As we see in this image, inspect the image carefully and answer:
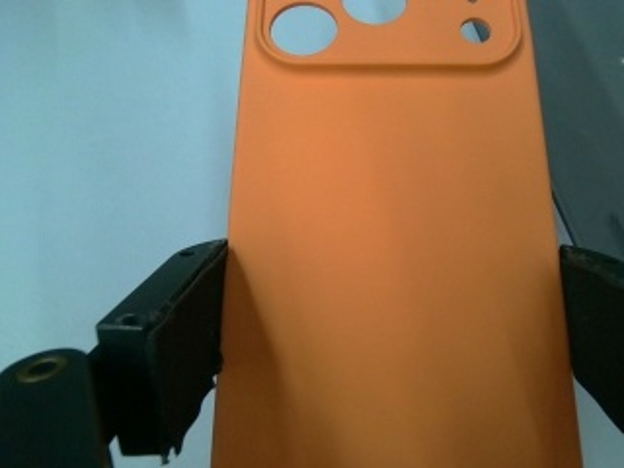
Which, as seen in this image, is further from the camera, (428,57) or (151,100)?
(151,100)

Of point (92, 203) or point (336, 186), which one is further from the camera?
point (92, 203)

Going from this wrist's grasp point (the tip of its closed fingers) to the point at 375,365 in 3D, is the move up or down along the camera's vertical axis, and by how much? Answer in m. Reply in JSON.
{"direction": "down", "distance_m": 0.017}

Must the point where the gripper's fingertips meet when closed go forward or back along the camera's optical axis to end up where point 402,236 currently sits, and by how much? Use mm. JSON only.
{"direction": "back", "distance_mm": 30}

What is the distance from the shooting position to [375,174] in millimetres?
85

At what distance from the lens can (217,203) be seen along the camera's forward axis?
174 millimetres

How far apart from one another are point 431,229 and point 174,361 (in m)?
0.051

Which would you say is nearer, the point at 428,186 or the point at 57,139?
the point at 428,186

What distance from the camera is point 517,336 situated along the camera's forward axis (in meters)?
0.075

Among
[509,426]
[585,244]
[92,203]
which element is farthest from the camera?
[92,203]

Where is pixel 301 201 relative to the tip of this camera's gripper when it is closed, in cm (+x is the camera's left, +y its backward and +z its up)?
(2.1, 2.6, 1.3)

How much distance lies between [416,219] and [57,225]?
15.6 centimetres

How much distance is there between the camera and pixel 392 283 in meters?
0.079

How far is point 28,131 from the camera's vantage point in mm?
194

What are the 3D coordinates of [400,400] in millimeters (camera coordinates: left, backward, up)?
(-16, -74, -30)

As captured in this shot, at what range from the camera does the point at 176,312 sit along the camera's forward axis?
0.065m

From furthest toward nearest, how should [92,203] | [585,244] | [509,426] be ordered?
[92,203], [585,244], [509,426]

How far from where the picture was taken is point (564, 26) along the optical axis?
18.1cm

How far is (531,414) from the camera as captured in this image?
7.1 centimetres

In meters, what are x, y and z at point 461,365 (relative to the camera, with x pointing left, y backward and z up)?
(-0.027, -0.074, -0.024)

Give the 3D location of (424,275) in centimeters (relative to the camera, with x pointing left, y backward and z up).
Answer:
(-2.1, -7.9, -0.8)

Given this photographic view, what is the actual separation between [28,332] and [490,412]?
0.546ft

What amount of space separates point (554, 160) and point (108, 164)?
18.4 centimetres

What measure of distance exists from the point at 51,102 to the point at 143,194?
0.066 m

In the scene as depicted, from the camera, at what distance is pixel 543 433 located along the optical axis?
70 millimetres

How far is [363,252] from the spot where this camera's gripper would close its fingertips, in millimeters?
31
